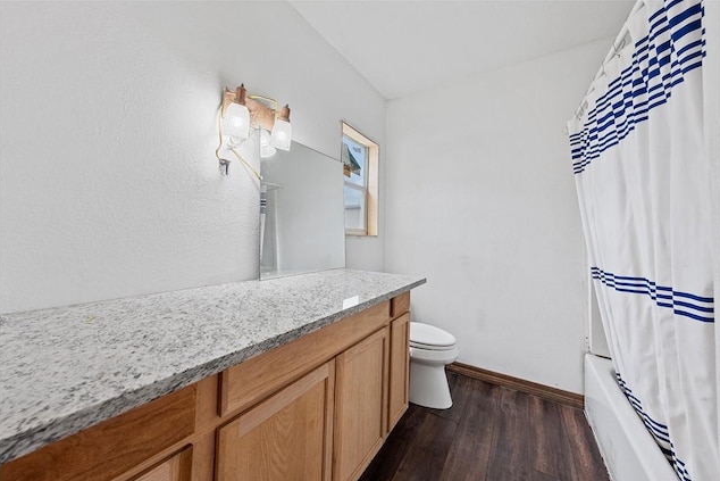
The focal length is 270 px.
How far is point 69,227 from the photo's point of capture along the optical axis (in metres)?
0.85

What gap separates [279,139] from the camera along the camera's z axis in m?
1.43

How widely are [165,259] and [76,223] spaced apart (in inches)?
10.8

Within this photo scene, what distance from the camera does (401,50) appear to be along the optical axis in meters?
1.98

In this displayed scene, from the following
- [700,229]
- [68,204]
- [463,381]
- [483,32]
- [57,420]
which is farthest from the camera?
[463,381]

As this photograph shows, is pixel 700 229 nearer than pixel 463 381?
Yes

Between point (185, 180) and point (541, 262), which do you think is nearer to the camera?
point (185, 180)

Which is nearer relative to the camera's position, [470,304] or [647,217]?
[647,217]

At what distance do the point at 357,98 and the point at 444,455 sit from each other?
246 cm

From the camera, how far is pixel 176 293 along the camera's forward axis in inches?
41.7

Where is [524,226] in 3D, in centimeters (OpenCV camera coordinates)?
(123, -10, 203)

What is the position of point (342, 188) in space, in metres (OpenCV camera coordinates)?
(-0.13, -0.38, 1.99)

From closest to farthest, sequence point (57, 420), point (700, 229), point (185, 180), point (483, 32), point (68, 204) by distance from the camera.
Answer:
point (57, 420)
point (700, 229)
point (68, 204)
point (185, 180)
point (483, 32)

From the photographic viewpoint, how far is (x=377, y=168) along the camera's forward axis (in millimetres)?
2522

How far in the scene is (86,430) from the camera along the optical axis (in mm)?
416

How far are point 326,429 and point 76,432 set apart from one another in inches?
28.0

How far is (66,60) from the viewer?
84 cm

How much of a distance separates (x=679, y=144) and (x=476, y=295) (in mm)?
1620

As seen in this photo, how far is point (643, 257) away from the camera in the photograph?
100cm

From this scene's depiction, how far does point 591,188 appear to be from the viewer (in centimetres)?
144

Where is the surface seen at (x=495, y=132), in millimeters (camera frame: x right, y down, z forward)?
(1074, -853, 2154)

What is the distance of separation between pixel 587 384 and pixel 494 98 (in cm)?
212

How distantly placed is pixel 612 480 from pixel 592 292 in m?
0.93
